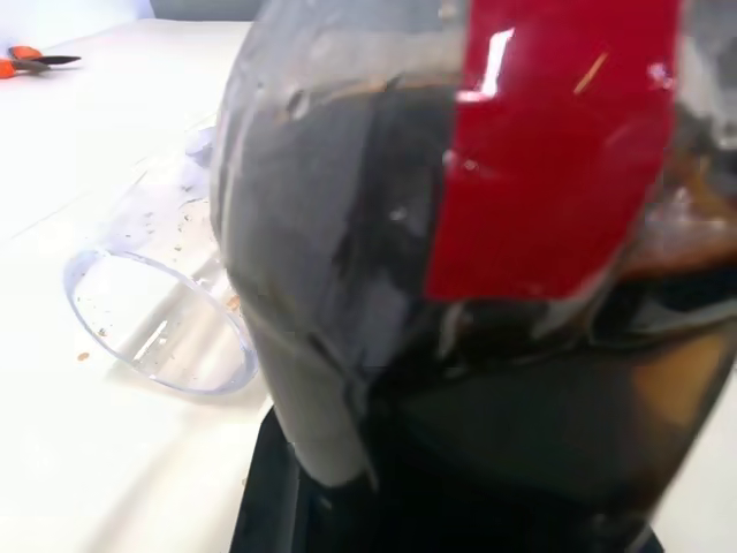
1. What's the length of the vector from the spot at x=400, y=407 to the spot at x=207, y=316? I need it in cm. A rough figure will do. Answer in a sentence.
The 3D distance between the spot at x=400, y=407 and the spot at x=207, y=316 comes to 12 cm.
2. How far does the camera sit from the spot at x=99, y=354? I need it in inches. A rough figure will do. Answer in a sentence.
The spot at x=99, y=354 appears at a camera distance of 7 in.
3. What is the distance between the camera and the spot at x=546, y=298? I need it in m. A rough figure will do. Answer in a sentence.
Along the camera's viewing axis, the spot at x=546, y=298 is 0.07 m out.
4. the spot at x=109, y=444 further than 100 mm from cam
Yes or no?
Yes.
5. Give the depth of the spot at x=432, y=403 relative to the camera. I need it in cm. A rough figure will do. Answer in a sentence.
From where the picture was taken, the spot at x=432, y=403 is about 7 cm away.
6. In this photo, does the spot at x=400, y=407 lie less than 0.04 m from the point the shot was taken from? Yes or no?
No.
